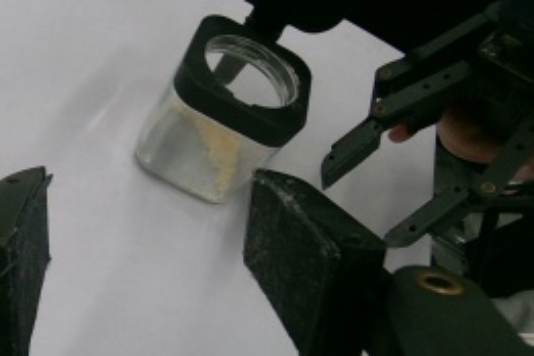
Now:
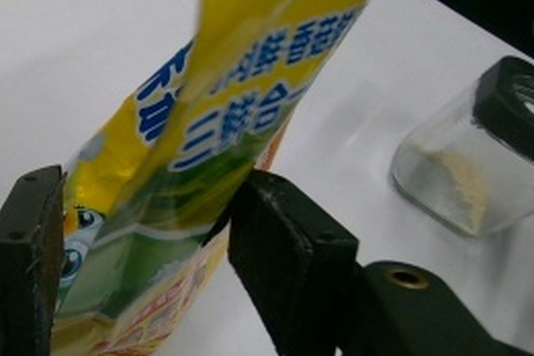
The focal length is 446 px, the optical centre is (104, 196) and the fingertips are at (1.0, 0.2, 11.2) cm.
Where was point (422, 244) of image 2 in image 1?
[167, 220]
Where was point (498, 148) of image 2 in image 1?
[211, 120]
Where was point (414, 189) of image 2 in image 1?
[159, 163]
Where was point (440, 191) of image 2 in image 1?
[187, 160]
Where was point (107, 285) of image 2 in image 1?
out of view
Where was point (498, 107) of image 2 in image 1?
[191, 83]
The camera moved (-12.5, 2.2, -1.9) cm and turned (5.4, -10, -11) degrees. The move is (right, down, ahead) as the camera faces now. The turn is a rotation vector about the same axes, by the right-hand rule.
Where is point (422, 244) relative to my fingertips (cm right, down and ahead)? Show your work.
In image 1: (167, 220)
Lens distortion: small
Without the rotation = (167, 220) rotated by (-5.4, 10, 11) degrees = (240, 284)
Parallax in x = 240 - 422 = -182 px
Pixels from centre = 240 - 104 = 136 px
Depth = (focal length × move right - pixels from centre × move ahead) / parallax = (446 × (-12.5) - 136 × (-1.9)) / (-182) = (-5575 - (-258.4)) / (-182) = -5316.6 / (-182) = 29.2 cm
Right of the camera ≈ 21.1 cm
Down from the camera ≈ 3.2 cm
From the fingertips = (right, down, depth) - fingertips = (21.1, 3.2, 29.2) - (1.0, 0.2, 11.2) = (20.1, 3.0, 18.0) cm
Would the fingertips close on that exact spot? no
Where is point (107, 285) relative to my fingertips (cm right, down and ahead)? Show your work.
In image 1: out of view, so can't triangulate
Depth by eye ≈ 11.9 cm
Right of the camera = (x - centre x) × depth / focal length = (107 - 104) × 11.9 / 446 = 0.1 cm
Down from the camera = (y - centre y) × depth / focal length = (285 - 196) × 11.9 / 446 = 2.4 cm
From the fingertips = (right, down, depth) - fingertips = (0.1, 2.4, 11.9) - (1.0, 0.2, 11.2) = (-0.9, 2.2, 0.7) cm
Would the fingertips close on that exact spot? no
